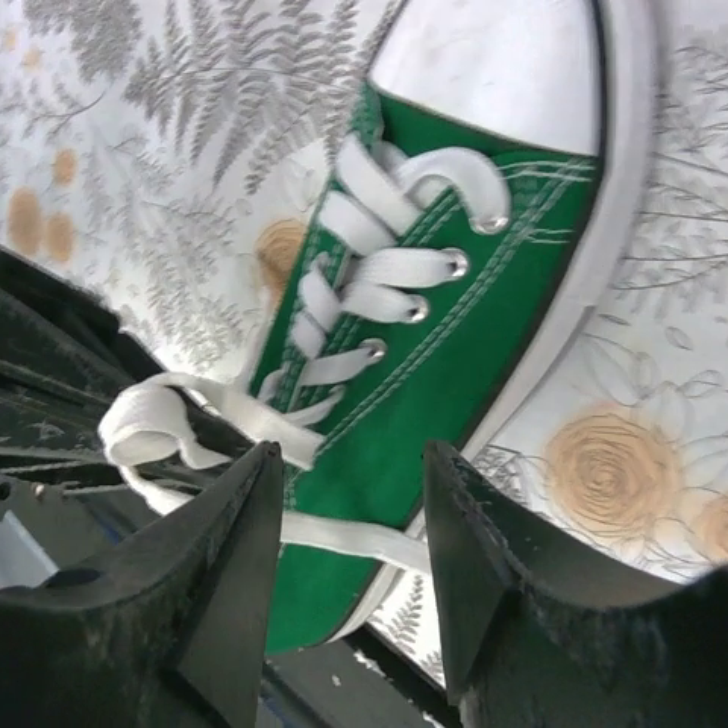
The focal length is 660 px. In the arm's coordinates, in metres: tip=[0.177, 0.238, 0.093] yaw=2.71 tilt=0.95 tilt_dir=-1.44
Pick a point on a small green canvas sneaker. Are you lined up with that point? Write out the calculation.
Small green canvas sneaker: at (467, 238)
Going straight down, the gripper lands at: (474, 412)
Gap right in the image: about 0.005 m
Gap up in the image: about 0.050 m
Image right, in the arm's axes = (cos(yaw), sin(yaw)) = (cos(2.71), sin(2.71)) = (-0.908, 0.418)
Image up, in the arm's axes = (-sin(yaw), cos(yaw)) = (-0.418, -0.908)
Move = gap right * image right + gap up * image up = 0.005 * (-0.908, 0.418) + 0.050 * (-0.418, -0.908) = (-0.025, -0.043) m
Target = tip + move = (0.177, 0.238) + (-0.025, -0.043) = (0.152, 0.195) m
Distance to move = sqrt((-0.025)^2 + (-0.043)^2) = 0.050 m
Lined up (within 0.02 m)? 0.050 >= 0.02, so no
